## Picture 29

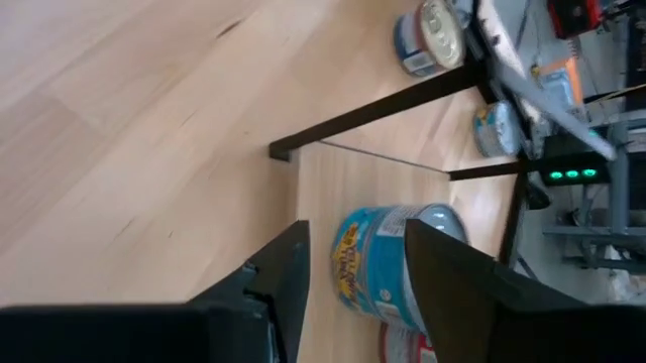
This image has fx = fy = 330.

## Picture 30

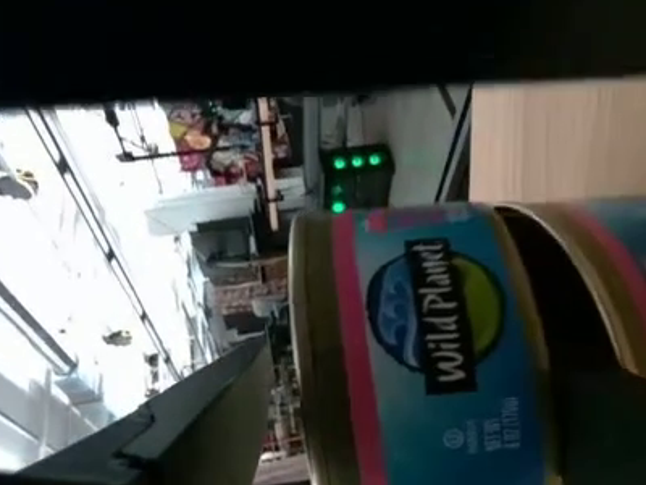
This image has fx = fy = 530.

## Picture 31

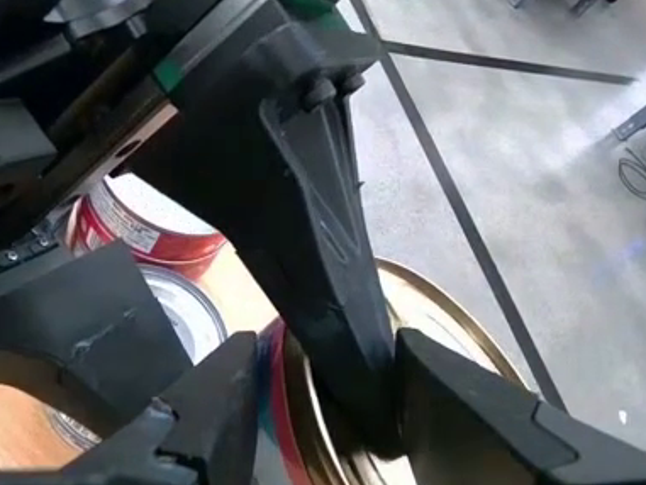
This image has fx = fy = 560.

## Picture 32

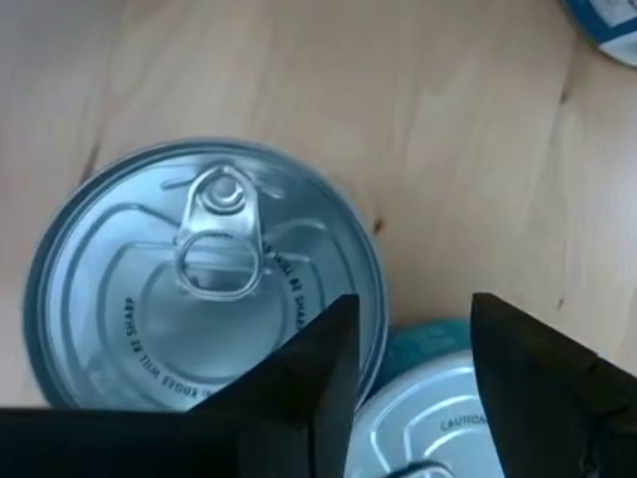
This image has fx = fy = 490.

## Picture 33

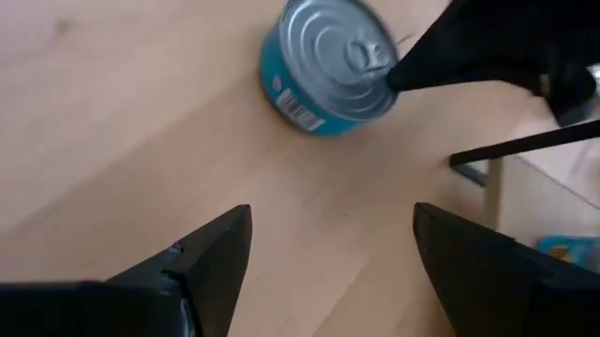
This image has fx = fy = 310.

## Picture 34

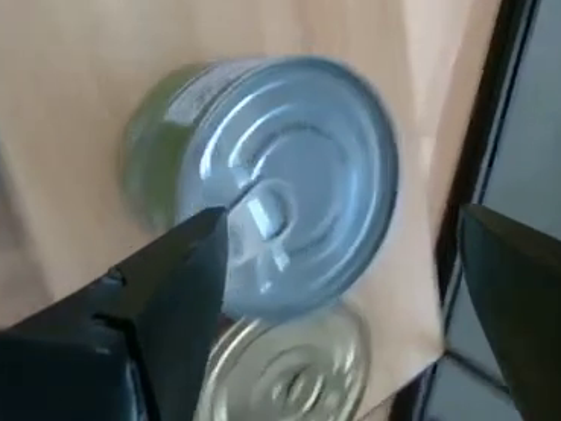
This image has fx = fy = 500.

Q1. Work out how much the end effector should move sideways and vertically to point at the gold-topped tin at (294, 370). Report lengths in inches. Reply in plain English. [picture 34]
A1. It needs 0.3 inches left and 4.1 inches down.

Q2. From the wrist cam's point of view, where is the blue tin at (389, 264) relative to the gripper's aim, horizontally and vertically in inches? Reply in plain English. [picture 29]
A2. Slide 1.2 inches right and 2.4 inches down.

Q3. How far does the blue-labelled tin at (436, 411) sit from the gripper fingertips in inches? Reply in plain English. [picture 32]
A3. About 1.3 inches from the blue-labelled tin at (436, 411).

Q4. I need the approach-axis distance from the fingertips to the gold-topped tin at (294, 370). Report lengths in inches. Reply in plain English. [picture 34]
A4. Approximately 2.6 inches.

